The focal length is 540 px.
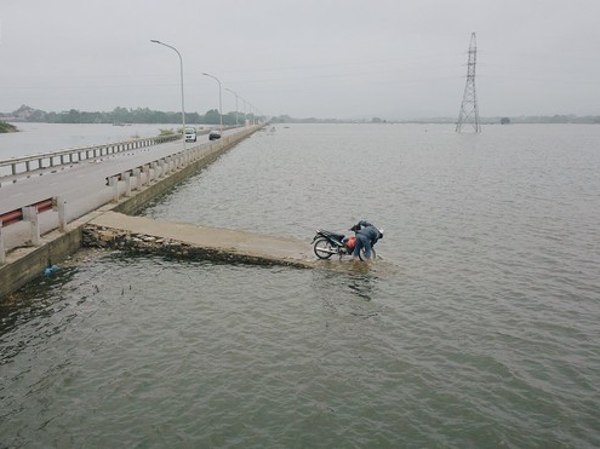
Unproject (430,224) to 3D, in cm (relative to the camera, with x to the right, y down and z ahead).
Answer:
(573, 0, 2371)

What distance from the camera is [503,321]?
1210cm

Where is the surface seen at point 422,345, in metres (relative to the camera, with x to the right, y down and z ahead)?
(2.42, 2.40, 10.70)

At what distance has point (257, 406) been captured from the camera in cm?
837

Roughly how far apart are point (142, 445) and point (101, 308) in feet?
18.6

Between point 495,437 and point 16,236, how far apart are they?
1331cm

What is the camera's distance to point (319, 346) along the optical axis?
1056 centimetres

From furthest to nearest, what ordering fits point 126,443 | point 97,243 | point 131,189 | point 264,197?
1. point 264,197
2. point 131,189
3. point 97,243
4. point 126,443

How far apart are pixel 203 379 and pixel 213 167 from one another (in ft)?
133

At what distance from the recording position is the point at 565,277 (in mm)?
15596

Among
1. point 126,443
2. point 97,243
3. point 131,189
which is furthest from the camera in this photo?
point 131,189

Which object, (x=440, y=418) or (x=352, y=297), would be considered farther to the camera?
(x=352, y=297)

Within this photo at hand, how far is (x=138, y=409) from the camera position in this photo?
8.16 metres

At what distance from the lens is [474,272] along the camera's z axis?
15975 millimetres

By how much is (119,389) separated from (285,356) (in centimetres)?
297

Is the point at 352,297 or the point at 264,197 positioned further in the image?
the point at 264,197

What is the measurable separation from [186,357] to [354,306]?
14.3ft

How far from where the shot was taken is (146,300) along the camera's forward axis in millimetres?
12912

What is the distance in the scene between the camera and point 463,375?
31.1 ft

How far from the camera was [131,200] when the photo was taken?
77.0 feet

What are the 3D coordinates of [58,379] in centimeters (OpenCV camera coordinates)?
(-402, 259, 907)

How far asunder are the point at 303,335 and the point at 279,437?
354 cm
